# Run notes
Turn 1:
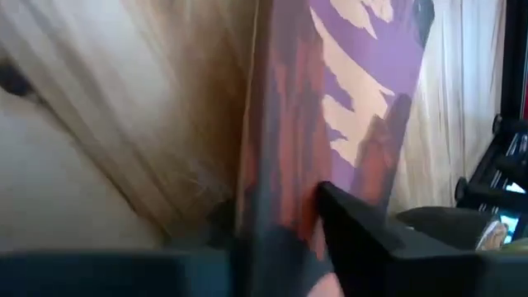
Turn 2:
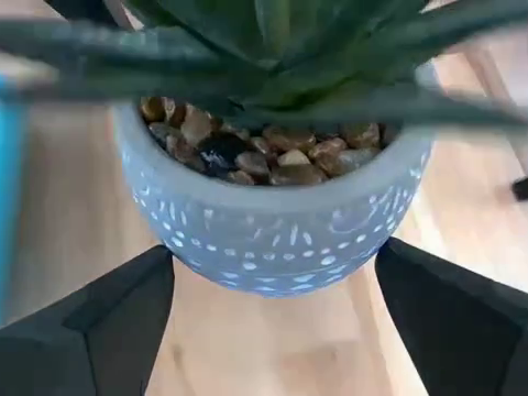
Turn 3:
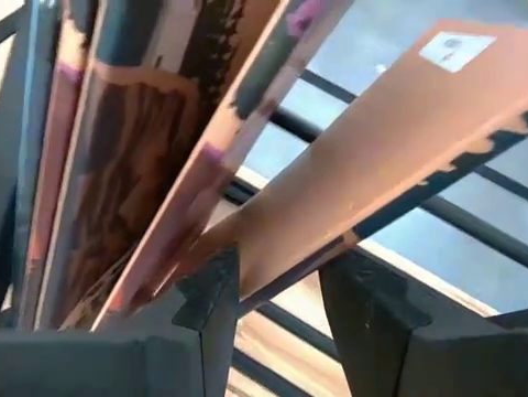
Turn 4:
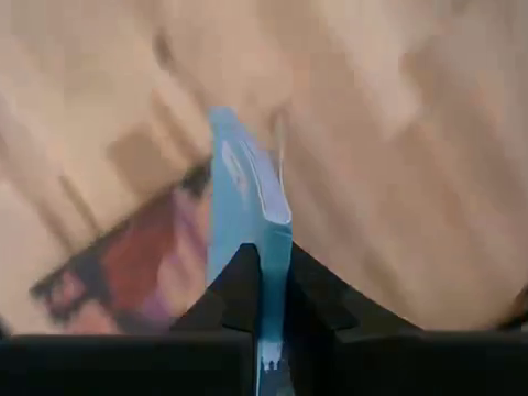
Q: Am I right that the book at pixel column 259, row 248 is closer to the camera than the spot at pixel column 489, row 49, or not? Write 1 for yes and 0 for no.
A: 1
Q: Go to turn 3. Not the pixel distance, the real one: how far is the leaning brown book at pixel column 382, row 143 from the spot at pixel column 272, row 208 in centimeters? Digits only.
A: 4.2
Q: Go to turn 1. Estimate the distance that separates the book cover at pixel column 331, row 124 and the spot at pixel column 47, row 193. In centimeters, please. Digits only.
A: 10.2
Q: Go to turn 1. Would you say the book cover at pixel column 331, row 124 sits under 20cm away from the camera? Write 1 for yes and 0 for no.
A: 1
